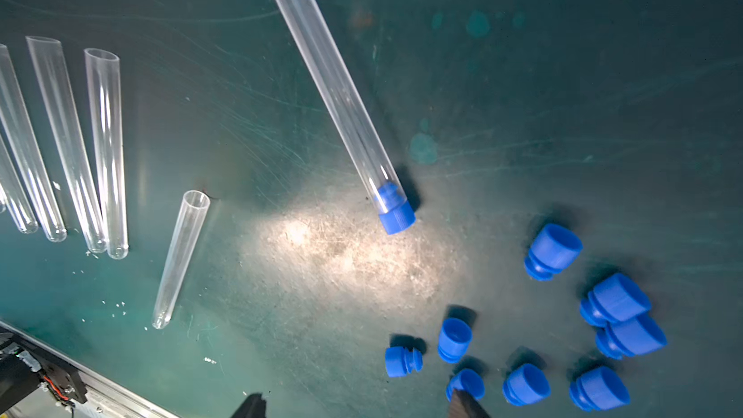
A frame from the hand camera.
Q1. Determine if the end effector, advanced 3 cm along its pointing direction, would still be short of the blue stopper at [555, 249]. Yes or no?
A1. Yes

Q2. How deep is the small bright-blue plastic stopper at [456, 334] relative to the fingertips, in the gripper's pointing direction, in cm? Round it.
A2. 6 cm

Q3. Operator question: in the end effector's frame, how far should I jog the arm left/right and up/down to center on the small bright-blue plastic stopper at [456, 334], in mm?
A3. Right: 54 mm; down: 23 mm

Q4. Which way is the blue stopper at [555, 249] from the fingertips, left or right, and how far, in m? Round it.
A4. Right: 0.08 m

